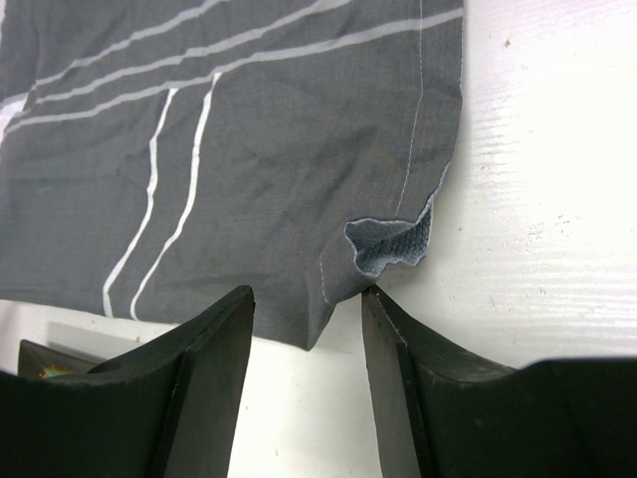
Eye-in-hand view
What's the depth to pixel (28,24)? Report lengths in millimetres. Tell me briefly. In camera coordinates, pixel (28,24) has a depth of 418 millimetres.
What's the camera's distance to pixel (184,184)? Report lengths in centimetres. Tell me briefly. Along the camera's viewing axis, pixel (184,184) is 29 centimetres out.
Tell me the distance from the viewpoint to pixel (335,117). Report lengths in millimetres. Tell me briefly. The camera is separated from pixel (335,117) by 212 millimetres.
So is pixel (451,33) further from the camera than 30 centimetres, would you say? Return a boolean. False
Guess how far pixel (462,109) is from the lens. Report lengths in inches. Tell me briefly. In camera coordinates, pixel (462,109) has a depth of 7 inches.
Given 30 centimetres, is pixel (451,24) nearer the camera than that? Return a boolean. True
